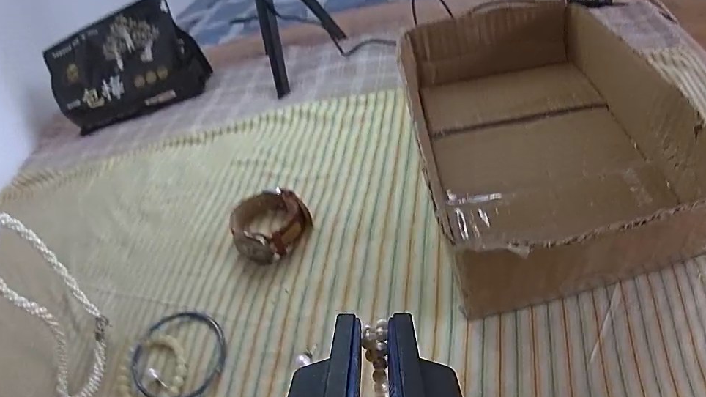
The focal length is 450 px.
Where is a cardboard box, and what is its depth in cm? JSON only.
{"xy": [571, 171], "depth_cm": 29.3}
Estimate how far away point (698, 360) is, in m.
0.184
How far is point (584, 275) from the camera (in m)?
0.211
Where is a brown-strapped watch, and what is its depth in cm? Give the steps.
Location: (262, 247)
Edge pixels: (233, 243), (306, 207)
Apparent size = sqrt((306 - 233)^2 + (243 - 207)^2) = 81 px
Actual size: about 5.7 cm
Distance from the camera = focal length * actual size / apparent size = 450 * 5.7 / 81 = 31.7 cm
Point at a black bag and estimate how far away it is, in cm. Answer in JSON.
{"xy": [132, 62], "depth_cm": 51.7}
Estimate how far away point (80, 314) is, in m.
0.317
